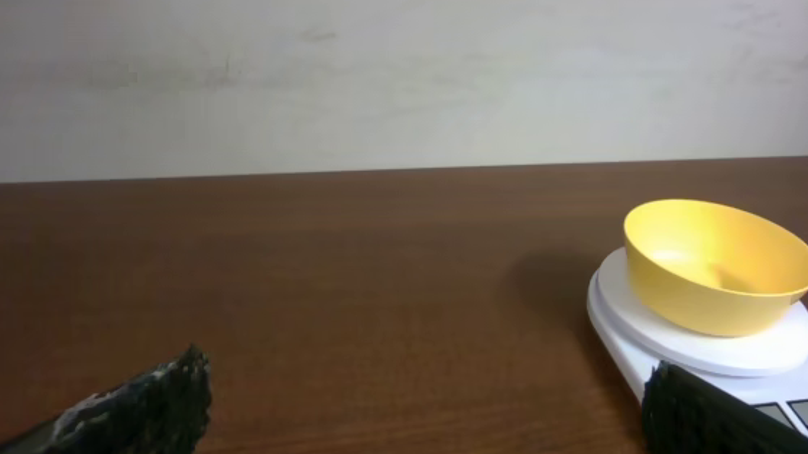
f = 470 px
The yellow cup at (724, 268) appears at a camera distance of 14.1 inches.
Seen from the wrist camera, the yellow cup at (724, 268) is offset from the fingertips by 8.8 inches to the right.
Projected onto the approach axis, the distance from the fingertips to the round white platform at (766, 353) comes to 6.2 inches.
